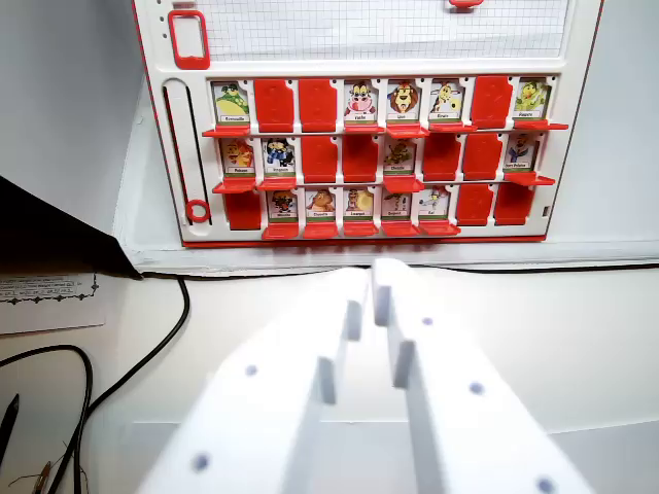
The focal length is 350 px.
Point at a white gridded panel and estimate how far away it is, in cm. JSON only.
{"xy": [380, 25], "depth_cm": 24.4}
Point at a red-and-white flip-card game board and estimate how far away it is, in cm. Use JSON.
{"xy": [165, 124], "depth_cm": 26.3}
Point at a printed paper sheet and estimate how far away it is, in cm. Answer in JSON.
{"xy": [46, 298], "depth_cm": 29.6}
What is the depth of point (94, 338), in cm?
28.5
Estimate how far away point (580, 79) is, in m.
0.256
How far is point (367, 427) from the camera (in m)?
0.267
